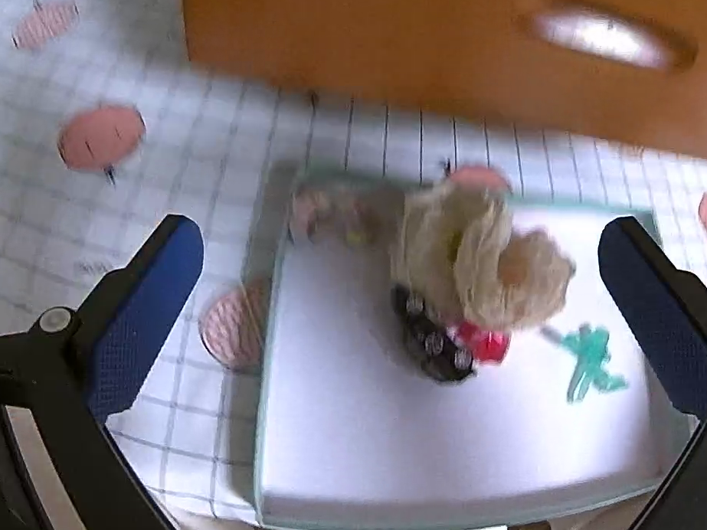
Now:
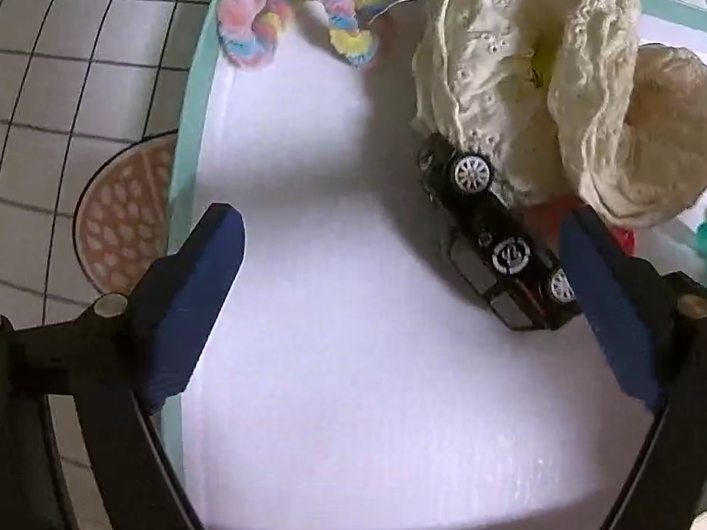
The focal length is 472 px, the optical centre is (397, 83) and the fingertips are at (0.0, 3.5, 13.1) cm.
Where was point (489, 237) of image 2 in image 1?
[422, 335]
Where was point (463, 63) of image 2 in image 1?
[412, 250]
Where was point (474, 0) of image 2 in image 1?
[420, 218]
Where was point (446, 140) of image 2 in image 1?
[403, 288]
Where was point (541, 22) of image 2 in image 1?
[455, 229]
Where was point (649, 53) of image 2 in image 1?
[522, 239]
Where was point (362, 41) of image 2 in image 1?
[363, 237]
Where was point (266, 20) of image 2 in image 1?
[312, 224]
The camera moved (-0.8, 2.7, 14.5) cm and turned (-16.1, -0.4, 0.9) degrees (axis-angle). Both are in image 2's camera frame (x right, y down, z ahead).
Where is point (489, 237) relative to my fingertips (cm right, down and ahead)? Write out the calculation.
Match in image 1: (422, 335)
Lens distortion: significant, but it mostly cancels in the depth
Without the rotation = (422, 335) rotated by (16.1, 0.4, -0.9) degrees = (425, 183)
Disparity in x = 425 - 489 = -64 px
Pixels from centre = 425 - 397 = 28 px
Depth = (focal length * move right - pixels from centre * move ahead) / disparity = (472 * (-0.8) - 28 * 14.5) / (-64) = (-377.6 - 406) / (-64) = -783.6 / (-64) = 12.2 cm
Right of the camera ≈ 2.5 cm
Down from the camera ≈ 4.2 cm
Offset = (right, down, depth) - fingertips = (2.5, 4.2, 12.2) - (0.0, 3.5, 13.1) = (2.5, 0.7, -0.9) cm
Between the fingers? maybe
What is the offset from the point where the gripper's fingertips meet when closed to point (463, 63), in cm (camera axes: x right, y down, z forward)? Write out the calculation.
Match in image 1: (412, 250)
Lens distortion: too large to triangulate
Depth ≈ 13.8 cm
Right of the camera = (x - centre x) * depth / focal length = (463 - 397) * 13.8 / 472 = 1.9 cm
Down from the camera = (y - centre y) * depth / focal length = (63 - 83) * 13.8 / 472 = -0.6 cm
Offset = (right, down, depth) - fingertips = (1.9, -0.6, 13.8) - (0.0, 3.5, 13.1) = (1.9, -4.1, 0.7) cm
Between the fingers? no
